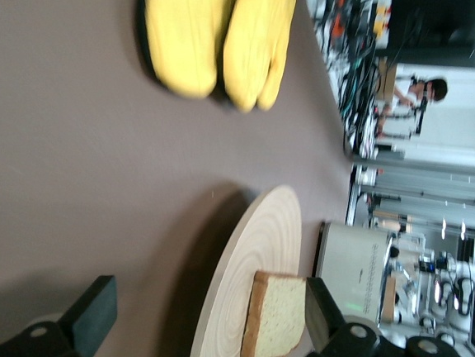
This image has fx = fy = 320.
Q: Project the fingertip-to-plate at <271, 232> vector onto the approach axis: how long is it? In centimetres, please.
A: About 20.8 centimetres.
Q: How far sideways must you move the gripper to be aligned with the plate at <271, 232>? In centimetres, please.
A: For the plate at <271, 232>: 5.6 centimetres to the right.
